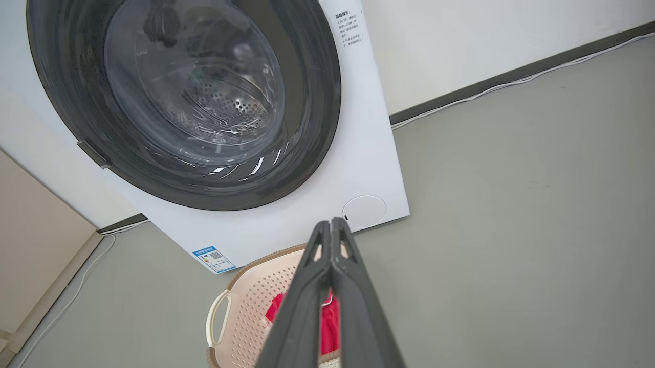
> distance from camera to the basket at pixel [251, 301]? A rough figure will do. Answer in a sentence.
The camera sees the basket at pixel [251, 301] at a depth of 61cm.
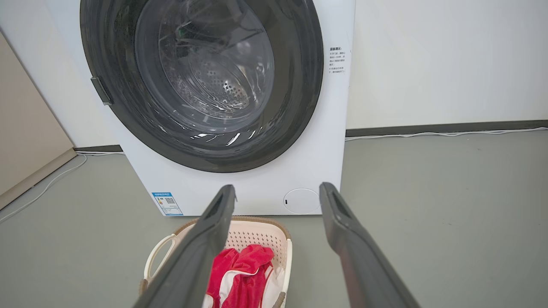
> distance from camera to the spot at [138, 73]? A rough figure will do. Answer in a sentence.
The camera sees the spot at [138, 73] at a depth of 49cm.
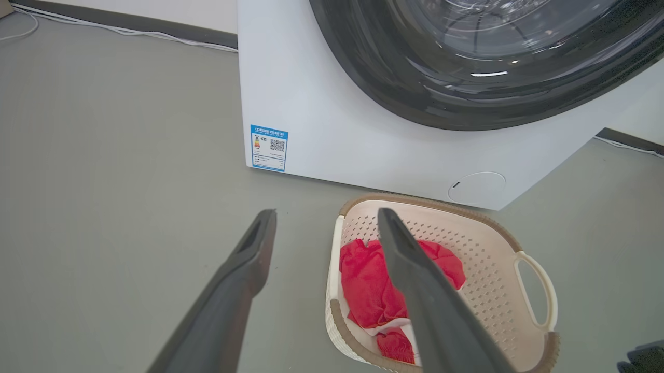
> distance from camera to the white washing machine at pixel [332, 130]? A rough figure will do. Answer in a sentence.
The camera sees the white washing machine at pixel [332, 130] at a depth of 49cm.
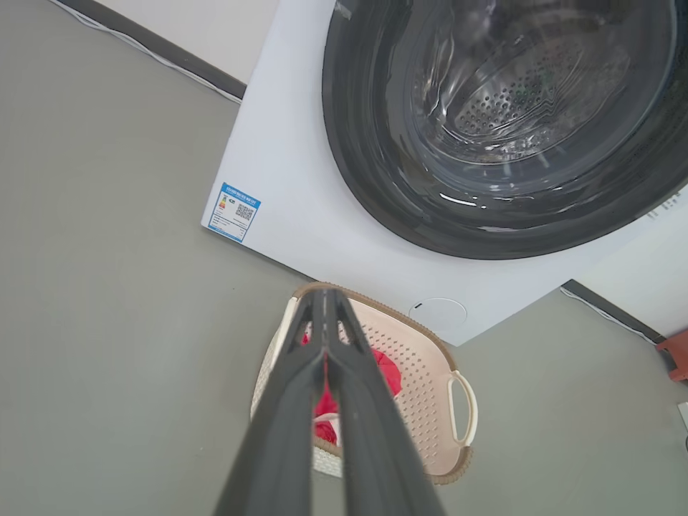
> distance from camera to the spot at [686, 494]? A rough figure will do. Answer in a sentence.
The camera sees the spot at [686, 494] at a depth of 108cm.
